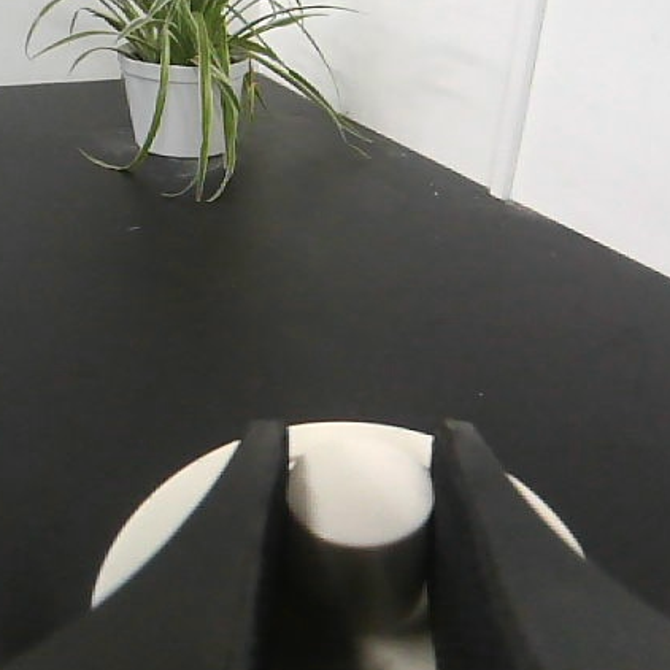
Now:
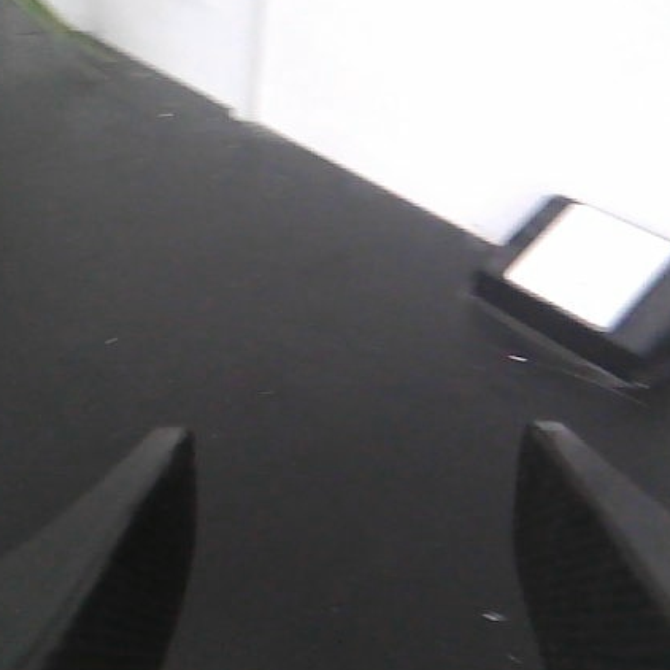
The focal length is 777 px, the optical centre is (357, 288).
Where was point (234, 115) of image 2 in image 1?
[492, 193]
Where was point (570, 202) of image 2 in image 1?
out of view
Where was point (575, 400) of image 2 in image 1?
out of view
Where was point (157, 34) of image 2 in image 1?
[411, 119]
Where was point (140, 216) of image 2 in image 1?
[452, 290]
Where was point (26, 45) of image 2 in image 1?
[294, 127]
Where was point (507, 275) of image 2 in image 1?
out of view
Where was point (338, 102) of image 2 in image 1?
[603, 189]
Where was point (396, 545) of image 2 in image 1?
out of view
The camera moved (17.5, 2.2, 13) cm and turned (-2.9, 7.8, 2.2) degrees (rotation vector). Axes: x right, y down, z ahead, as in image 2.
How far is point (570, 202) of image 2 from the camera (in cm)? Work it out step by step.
In image 1: out of view, so can't triangulate
Depth: about 61.8 cm
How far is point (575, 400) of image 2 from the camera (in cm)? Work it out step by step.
In image 1: out of view, so can't triangulate
Depth: about 50.7 cm
